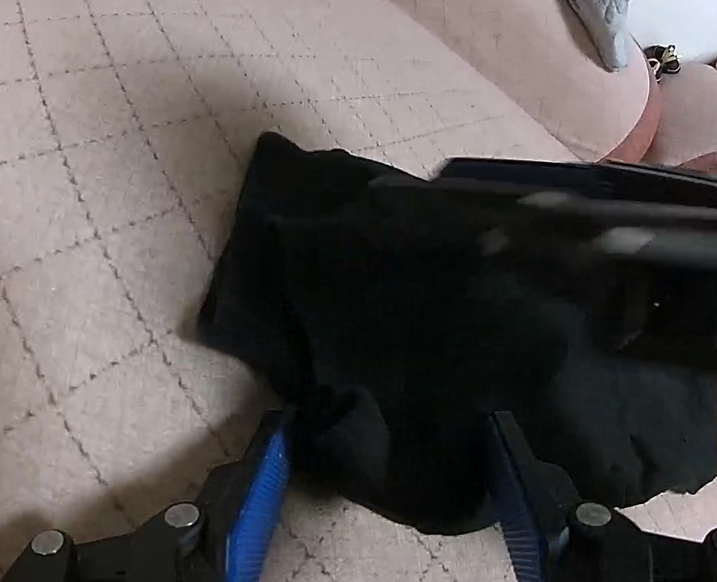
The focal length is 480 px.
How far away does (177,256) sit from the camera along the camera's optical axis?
0.452 feet

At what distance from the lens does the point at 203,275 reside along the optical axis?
140mm

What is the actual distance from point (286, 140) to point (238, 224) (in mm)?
52

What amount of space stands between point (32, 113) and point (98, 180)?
3.6cm

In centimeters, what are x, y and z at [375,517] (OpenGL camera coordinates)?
(0.4, -6.9, -13.3)

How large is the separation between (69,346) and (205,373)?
39mm

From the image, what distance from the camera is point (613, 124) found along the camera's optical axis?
24.99 inches

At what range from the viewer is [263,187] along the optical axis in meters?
0.17

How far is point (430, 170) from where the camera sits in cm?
28.0

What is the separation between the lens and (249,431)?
4.87 inches

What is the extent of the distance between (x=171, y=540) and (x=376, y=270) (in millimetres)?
93

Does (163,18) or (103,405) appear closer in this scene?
(103,405)

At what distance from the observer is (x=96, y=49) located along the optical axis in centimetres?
15.0

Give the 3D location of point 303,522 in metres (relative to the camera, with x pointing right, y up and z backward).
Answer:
(-0.016, -0.063, -0.118)

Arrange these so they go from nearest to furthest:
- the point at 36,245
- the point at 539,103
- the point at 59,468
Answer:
the point at 59,468, the point at 36,245, the point at 539,103

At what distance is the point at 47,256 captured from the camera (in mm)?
108

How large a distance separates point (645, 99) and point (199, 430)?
80.9 cm

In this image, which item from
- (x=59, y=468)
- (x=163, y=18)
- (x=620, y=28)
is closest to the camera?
(x=59, y=468)

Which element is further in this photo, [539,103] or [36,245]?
[539,103]

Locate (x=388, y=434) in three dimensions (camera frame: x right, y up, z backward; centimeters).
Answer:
(0.8, -4.0, -13.0)

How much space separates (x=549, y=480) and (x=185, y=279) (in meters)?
0.11

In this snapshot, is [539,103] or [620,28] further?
[539,103]

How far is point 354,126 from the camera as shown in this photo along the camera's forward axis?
24.6 cm
